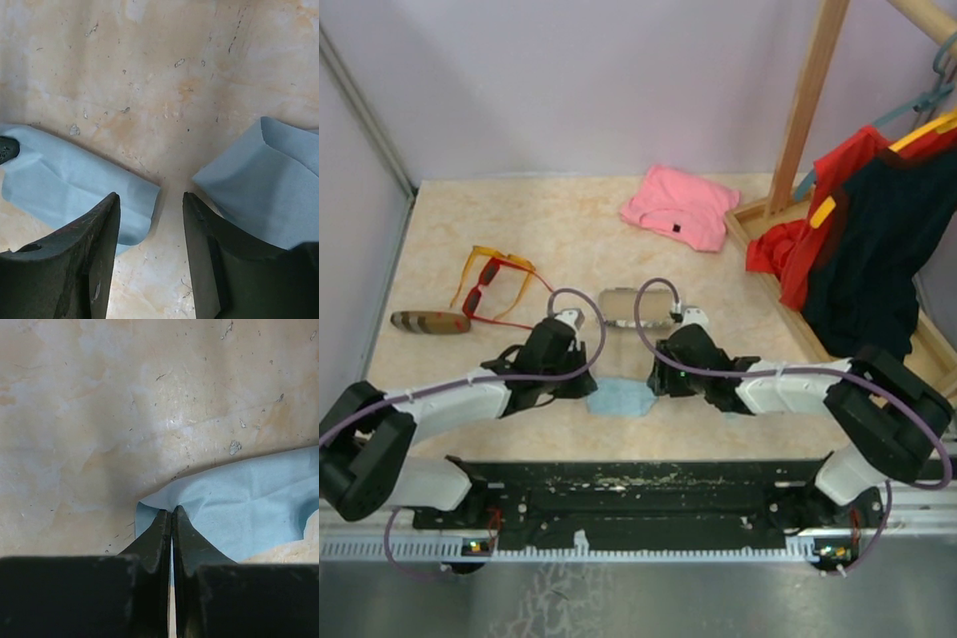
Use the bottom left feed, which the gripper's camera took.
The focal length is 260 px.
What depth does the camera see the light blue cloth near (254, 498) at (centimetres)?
approx. 16.8cm
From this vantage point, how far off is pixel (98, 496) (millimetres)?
approx. 139mm
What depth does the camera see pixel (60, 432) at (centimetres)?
approx. 12.5cm
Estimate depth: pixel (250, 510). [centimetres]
approx. 17.1cm
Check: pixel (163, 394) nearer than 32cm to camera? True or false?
true
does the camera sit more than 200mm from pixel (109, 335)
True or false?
false
